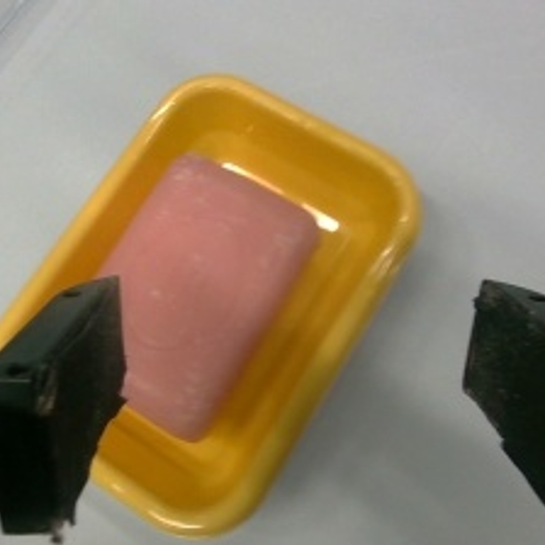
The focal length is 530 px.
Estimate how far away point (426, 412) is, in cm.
17.8
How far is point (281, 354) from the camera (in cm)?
17.4
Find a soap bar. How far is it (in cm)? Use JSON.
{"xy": [210, 256], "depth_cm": 15.3}
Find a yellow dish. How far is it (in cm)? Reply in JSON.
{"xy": [195, 485], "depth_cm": 15.7}
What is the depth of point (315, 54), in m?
0.215
